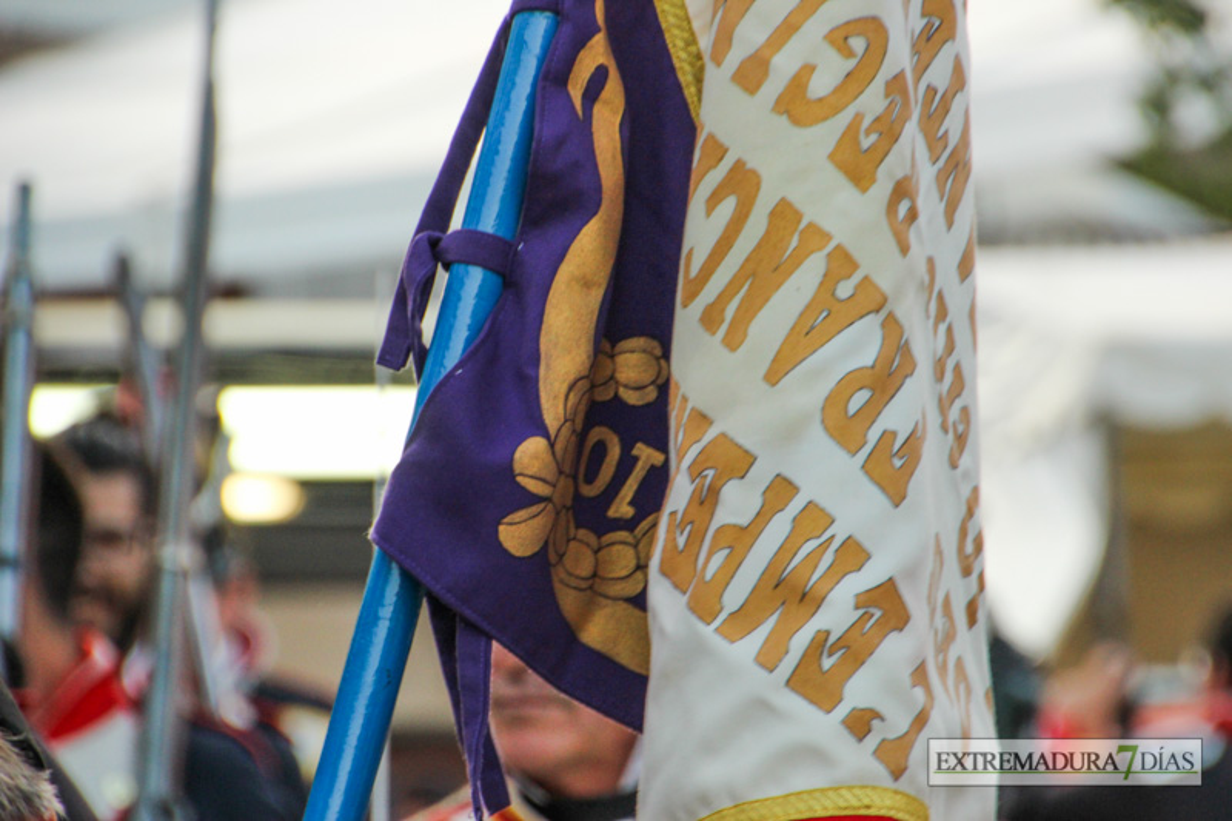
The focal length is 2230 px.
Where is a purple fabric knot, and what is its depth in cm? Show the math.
Location: (422, 285)
Endpoints: (376, 359), (478, 231)
Span in pixels = √((478 − 376)² + (359 − 231)²) = 164 px
Real span ≈ 8.4 cm
Distance = focal length × real span / span in pixels = 2230 × 8.4 / 164 = 114.2 cm
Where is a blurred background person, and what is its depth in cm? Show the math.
Location: (122, 613)
Endpoints: (70, 428), (257, 817)
Span in pixels = √((257 − 70)² + (817 − 428)²) = 432 px
Real span ≈ 54.4 cm
Distance = focal length × real span / span in pixels = 2230 × 54.4 / 432 = 280.8 cm
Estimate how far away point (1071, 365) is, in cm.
385.4
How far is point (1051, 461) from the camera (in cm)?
389.8
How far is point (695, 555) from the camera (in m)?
1.085
